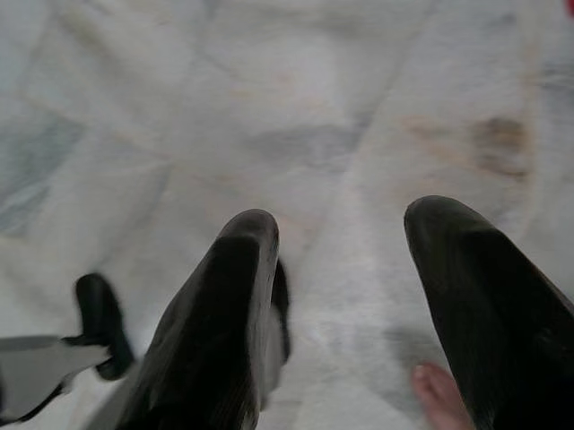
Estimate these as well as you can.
Relative to the camera, point (339, 381) sits at a depth of 61.8 centimeters.
The photo places point (272, 184) at a depth of 62.2 centimeters.
The distance between the lens and point (249, 155) is 62.3 centimeters.
The distance between the lens and point (318, 185) is 61.8 centimeters.
Along the camera's viewing axis, point (178, 118) is 62.8 centimeters out.
In camera coordinates, point (394, 347) has a depth of 61.0 centimeters.
The range from the camera to point (41, 172) is 64.9 centimeters.
